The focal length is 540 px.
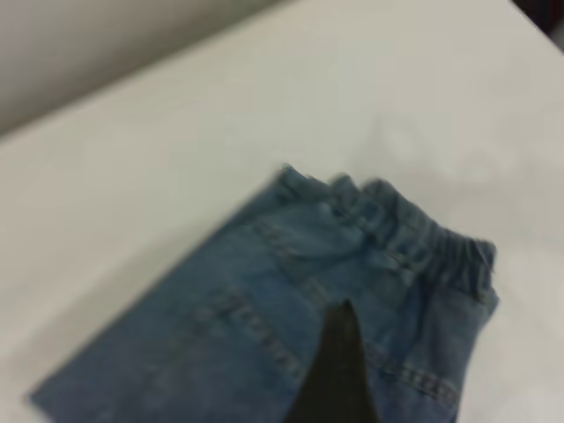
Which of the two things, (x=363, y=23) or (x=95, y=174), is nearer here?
(x=95, y=174)

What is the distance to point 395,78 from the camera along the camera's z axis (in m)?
0.490

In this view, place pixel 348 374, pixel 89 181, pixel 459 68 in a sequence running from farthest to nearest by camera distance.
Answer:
pixel 459 68
pixel 89 181
pixel 348 374

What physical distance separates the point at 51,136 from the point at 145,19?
0.175m

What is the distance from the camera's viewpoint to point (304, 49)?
1.602 ft

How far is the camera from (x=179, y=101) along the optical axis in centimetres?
43.0

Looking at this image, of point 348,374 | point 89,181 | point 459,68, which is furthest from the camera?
point 459,68

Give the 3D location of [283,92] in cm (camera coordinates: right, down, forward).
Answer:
(-0.4, -10.7, 45.8)

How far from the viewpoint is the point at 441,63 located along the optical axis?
0.514 m

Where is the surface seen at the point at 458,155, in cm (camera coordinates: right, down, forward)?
(14.6, -5.3, 46.4)

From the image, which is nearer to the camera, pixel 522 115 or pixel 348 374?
pixel 348 374

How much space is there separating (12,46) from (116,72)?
0.346 ft

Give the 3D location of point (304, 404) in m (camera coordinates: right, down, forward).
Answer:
(0.003, 0.030, 0.087)

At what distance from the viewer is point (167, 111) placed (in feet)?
1.387

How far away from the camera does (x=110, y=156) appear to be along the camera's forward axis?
0.391m

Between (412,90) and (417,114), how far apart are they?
0.089 ft

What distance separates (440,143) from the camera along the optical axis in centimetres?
46.6

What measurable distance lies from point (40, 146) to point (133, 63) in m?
0.170

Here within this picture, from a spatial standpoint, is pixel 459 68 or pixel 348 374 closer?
pixel 348 374

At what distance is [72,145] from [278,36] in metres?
0.209

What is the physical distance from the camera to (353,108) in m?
0.464

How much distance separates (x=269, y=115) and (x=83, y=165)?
0.150 m

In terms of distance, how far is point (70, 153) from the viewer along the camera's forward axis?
1.259ft
